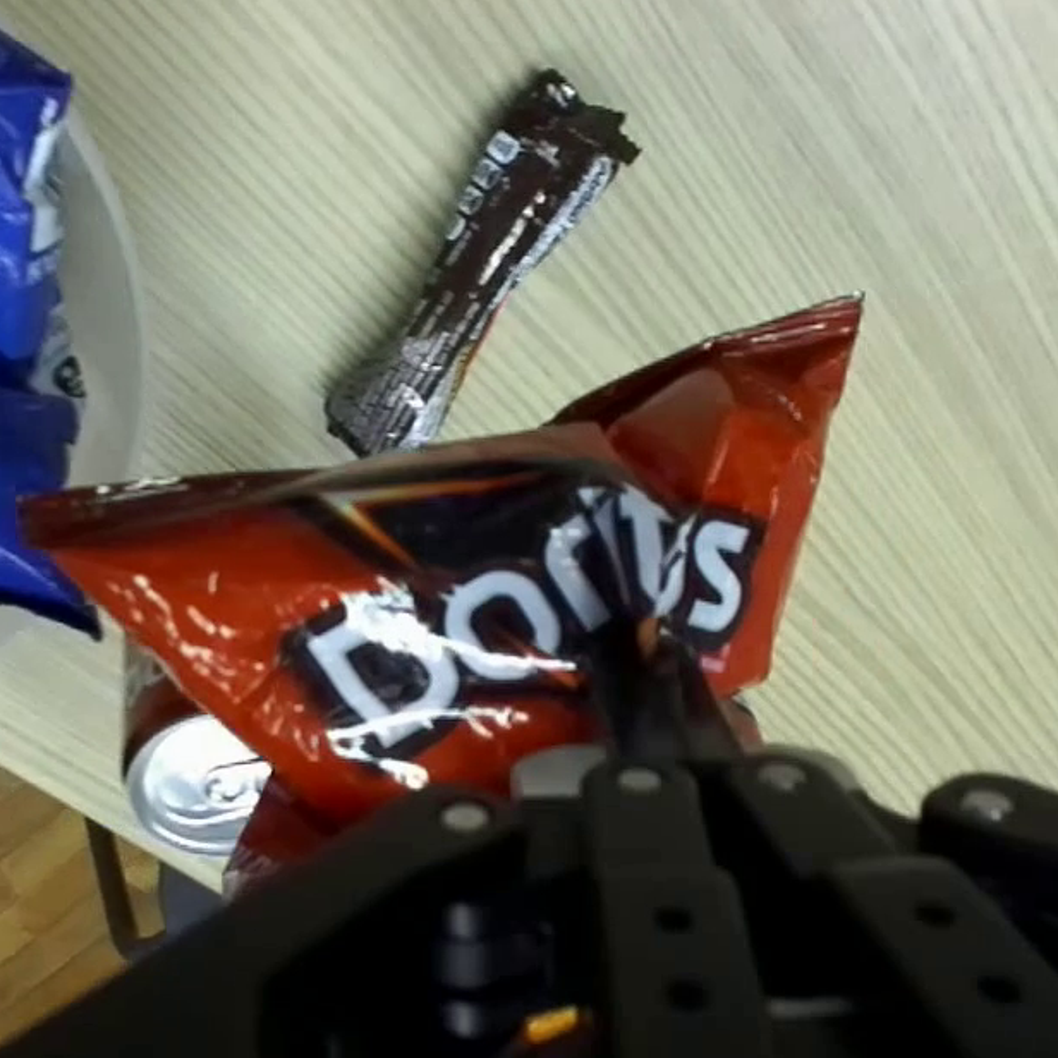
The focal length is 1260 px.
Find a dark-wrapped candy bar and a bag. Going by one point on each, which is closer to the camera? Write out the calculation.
Dark-wrapped candy bar: pixel (486, 270), depth ≈ 36.7 cm
Bag: pixel (229, 605), depth ≈ 16.3 cm
Compare the depths: 16.3 < 36.7
Answer: bag
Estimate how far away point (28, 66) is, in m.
0.238
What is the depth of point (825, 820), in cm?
12.0
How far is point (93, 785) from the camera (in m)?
0.464
